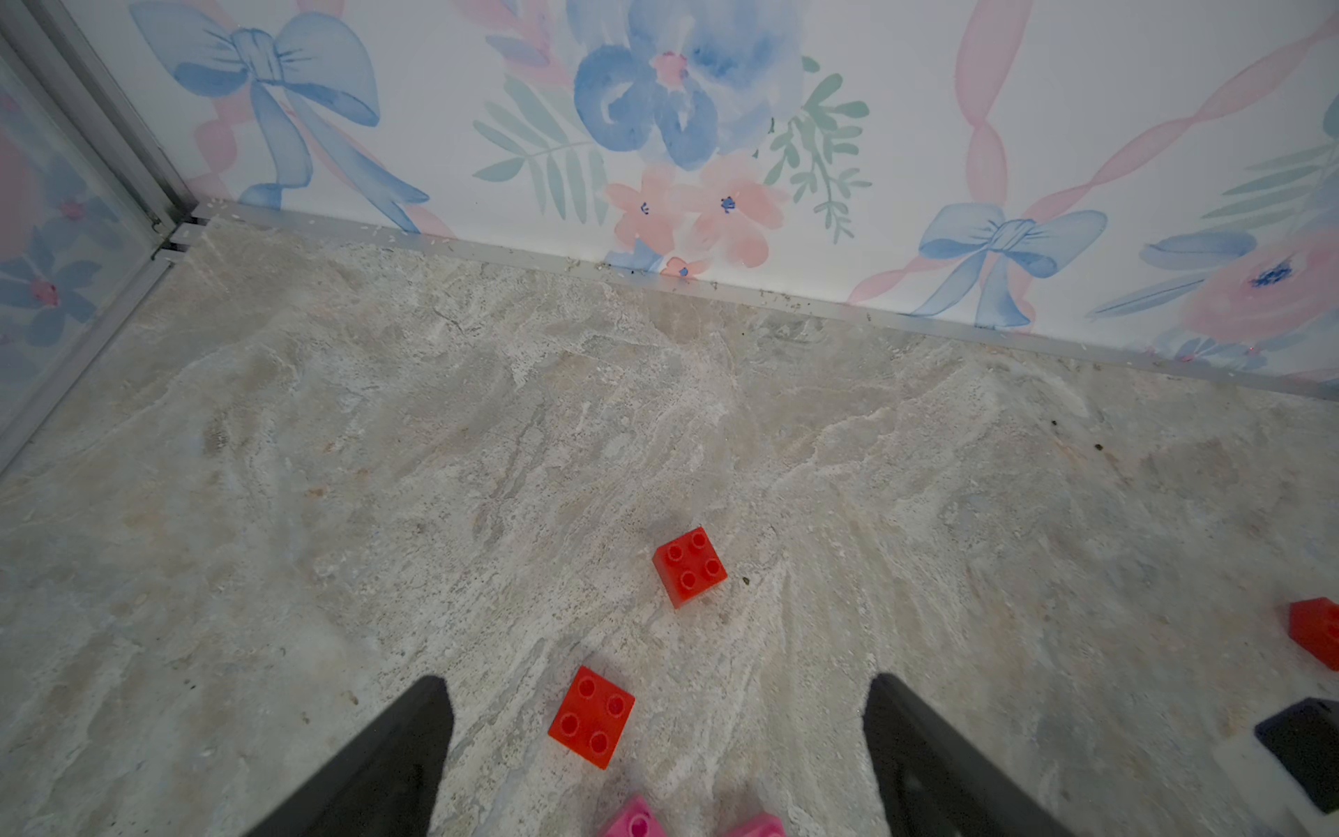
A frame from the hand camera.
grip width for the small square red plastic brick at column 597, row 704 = 31mm.
